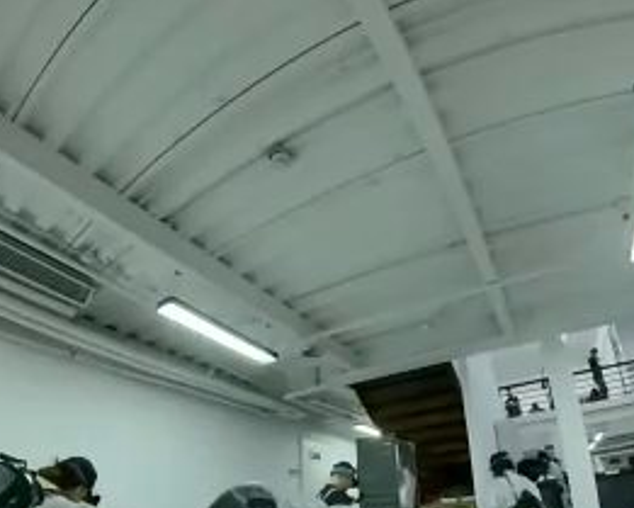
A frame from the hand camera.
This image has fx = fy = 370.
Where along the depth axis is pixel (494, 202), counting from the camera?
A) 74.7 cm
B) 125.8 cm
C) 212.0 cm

C

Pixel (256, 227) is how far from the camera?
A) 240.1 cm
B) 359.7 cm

A

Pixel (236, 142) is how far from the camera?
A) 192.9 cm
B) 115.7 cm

A

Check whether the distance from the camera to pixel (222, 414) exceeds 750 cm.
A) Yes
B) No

B

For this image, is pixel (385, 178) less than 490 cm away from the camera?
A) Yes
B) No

A

